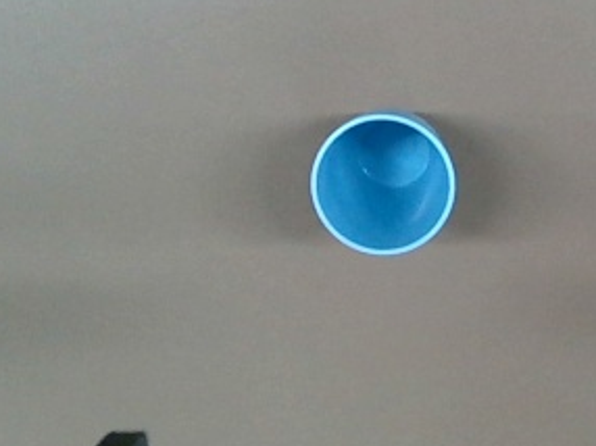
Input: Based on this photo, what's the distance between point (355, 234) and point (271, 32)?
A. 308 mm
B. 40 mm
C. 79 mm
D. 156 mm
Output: D
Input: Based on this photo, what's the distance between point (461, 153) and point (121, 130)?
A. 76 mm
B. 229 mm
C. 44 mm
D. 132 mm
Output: B
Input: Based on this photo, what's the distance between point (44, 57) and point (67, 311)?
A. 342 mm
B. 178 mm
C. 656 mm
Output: B
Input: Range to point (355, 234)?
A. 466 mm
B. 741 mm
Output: A
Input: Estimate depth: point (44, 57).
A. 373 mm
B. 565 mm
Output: B
